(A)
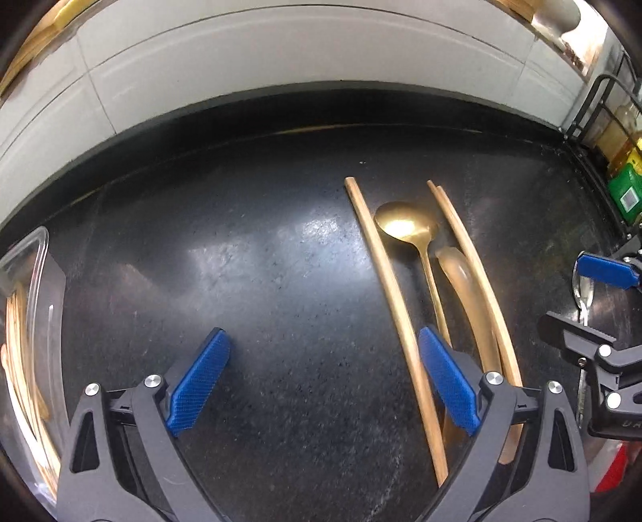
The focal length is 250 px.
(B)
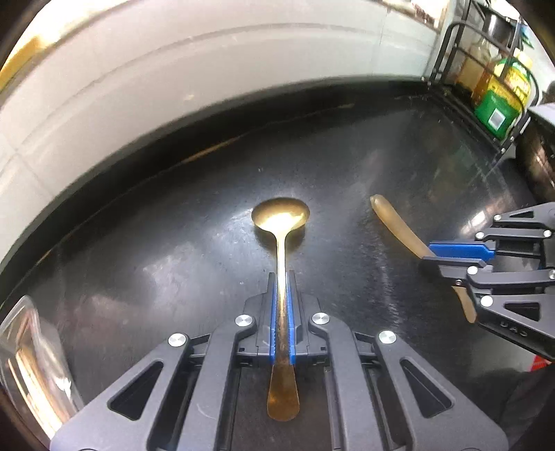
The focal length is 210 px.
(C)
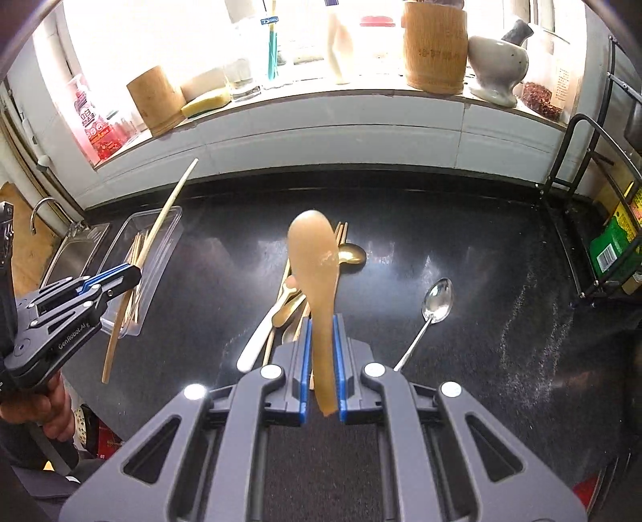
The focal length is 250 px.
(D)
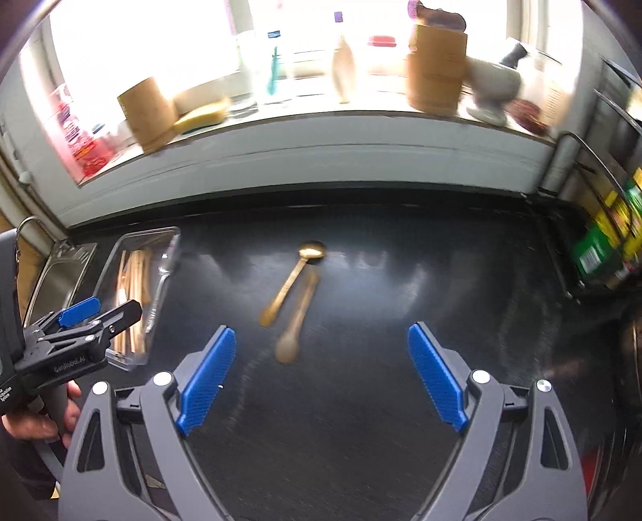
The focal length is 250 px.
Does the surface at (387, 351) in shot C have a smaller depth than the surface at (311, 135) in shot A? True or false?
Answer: False
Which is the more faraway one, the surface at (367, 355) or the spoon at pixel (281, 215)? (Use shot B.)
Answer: spoon at pixel (281, 215)
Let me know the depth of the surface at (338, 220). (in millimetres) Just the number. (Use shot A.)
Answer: 152
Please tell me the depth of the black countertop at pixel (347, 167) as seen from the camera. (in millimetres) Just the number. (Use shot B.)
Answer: 194
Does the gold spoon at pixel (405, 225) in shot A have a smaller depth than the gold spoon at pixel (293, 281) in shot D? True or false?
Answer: True
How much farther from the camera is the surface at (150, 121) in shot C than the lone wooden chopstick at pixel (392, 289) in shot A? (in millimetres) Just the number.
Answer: 198
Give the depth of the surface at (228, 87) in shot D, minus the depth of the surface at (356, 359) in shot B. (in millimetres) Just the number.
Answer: 265
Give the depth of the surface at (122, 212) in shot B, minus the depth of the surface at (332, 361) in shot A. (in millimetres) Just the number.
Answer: 48
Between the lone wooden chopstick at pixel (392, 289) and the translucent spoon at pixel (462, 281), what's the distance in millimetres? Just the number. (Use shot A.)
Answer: 45
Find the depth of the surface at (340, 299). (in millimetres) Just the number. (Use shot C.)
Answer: 307
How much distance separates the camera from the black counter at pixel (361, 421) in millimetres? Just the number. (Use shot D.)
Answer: 246
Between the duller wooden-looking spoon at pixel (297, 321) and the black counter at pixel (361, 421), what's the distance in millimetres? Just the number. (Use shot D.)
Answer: 157
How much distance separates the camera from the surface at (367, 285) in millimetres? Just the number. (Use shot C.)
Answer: 312
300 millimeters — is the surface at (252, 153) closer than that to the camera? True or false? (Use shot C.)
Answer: False
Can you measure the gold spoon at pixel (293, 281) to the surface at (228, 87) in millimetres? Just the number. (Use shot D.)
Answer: 351
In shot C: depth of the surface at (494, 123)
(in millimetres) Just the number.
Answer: 263
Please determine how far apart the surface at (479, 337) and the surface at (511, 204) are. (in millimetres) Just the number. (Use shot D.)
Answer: 295
